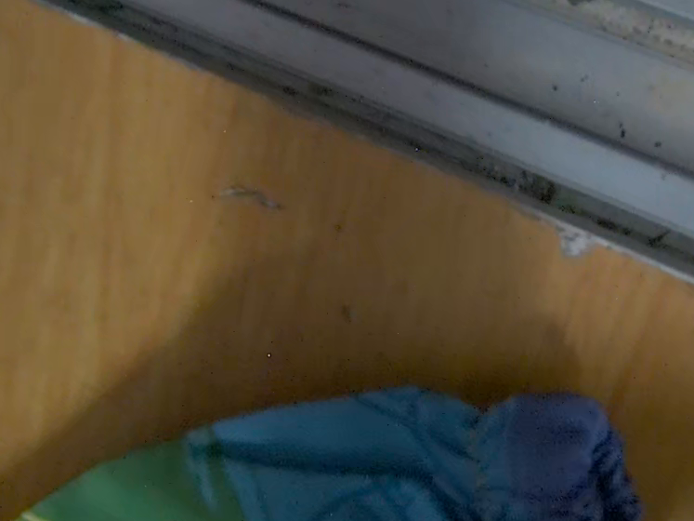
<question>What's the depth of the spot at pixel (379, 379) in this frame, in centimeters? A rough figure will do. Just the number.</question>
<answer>12</answer>
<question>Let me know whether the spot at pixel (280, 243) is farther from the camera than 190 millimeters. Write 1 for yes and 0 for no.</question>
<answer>0</answer>
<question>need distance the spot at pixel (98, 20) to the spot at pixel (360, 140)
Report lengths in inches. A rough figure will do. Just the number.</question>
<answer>2</answer>
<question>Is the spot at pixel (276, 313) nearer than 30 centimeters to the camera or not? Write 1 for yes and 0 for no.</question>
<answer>1</answer>
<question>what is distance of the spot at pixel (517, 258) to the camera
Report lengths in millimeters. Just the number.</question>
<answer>100</answer>
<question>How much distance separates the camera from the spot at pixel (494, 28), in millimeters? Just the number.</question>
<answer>148</answer>
